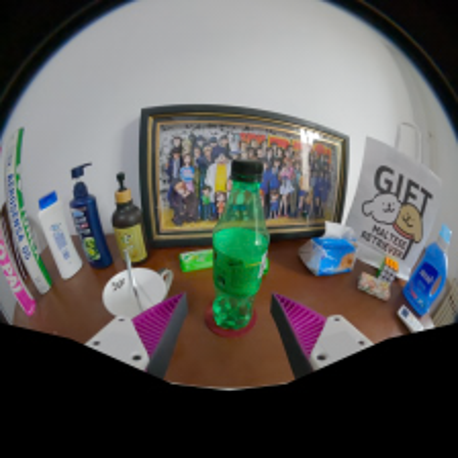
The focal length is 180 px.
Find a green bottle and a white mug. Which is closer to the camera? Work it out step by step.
Green bottle: pixel (240, 236), depth ≈ 17.1 cm
White mug: pixel (117, 297), depth ≈ 20.9 cm
Comparison: 17.1 < 20.9
Closer to the camera: green bottle
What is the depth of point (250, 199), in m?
0.164
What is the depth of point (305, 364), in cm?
6.0
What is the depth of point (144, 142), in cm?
33.8
